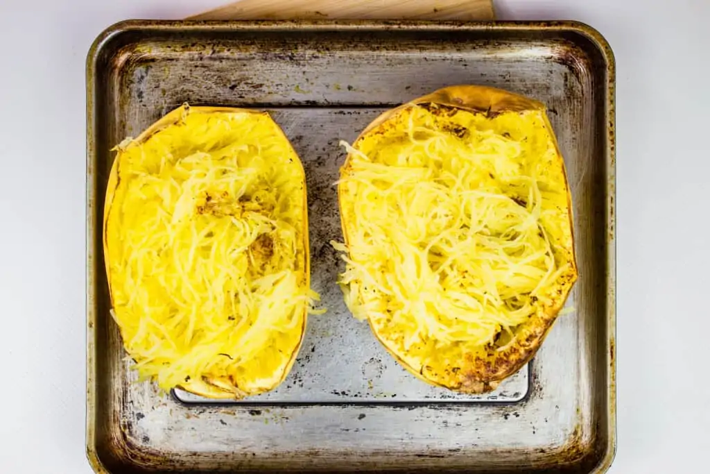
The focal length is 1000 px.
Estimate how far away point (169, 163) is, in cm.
64.1
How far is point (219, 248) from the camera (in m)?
0.636
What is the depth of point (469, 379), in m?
0.628
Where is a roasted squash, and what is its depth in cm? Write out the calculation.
Location: (457, 234)
Opposite edges: (455, 87), (460, 390)
Size in pixels = sqrt((460 - 455)**2 + (390 - 87)**2) = 303 px
Actual size ~ 19.0 cm
Distance = focal length * actual size / size in pixels = 1000 * 19.0 / 303 = 62.7 cm
